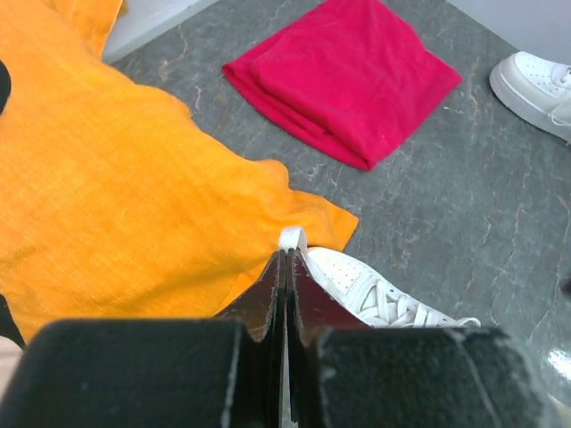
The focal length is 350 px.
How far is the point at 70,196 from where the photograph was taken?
232 mm

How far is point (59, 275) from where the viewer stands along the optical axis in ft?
0.733

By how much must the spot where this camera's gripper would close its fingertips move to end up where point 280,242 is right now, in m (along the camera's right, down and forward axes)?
(-0.003, -0.007, 0.000)

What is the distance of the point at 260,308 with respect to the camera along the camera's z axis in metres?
0.087

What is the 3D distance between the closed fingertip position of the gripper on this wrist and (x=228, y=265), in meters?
0.152

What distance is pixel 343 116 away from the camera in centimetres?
45.7

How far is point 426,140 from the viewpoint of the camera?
1.645 feet

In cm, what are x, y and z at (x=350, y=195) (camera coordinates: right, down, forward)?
(7.5, -2.5, 44.4)

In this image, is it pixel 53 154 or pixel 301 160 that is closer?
pixel 53 154

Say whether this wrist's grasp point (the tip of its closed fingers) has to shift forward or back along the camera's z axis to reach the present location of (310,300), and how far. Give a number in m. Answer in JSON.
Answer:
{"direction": "back", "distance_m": 0.056}

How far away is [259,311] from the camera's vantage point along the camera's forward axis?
8.5cm

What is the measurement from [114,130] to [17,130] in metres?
0.060

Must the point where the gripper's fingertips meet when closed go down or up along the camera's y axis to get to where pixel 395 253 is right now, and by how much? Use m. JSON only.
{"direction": "down", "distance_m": 0.028}

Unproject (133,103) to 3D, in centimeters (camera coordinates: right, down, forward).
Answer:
(-12.7, -9.0, 28.0)

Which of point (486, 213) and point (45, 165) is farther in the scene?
point (486, 213)

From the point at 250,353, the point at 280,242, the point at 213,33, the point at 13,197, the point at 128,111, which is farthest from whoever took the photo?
the point at 213,33

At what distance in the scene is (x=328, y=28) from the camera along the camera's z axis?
0.526m

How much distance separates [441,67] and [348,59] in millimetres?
157

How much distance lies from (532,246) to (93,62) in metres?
0.546

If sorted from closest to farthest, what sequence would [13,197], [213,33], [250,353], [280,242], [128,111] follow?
[250,353] → [280,242] → [13,197] → [128,111] → [213,33]

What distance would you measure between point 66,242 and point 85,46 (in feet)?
0.631

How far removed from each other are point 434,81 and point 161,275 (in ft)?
1.609

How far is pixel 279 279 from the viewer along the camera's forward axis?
0.365ft

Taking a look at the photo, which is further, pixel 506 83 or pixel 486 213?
pixel 506 83

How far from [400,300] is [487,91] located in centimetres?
43.7

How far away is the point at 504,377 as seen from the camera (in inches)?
1.20

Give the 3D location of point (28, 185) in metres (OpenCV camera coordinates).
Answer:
(-0.170, -0.020, 0.224)
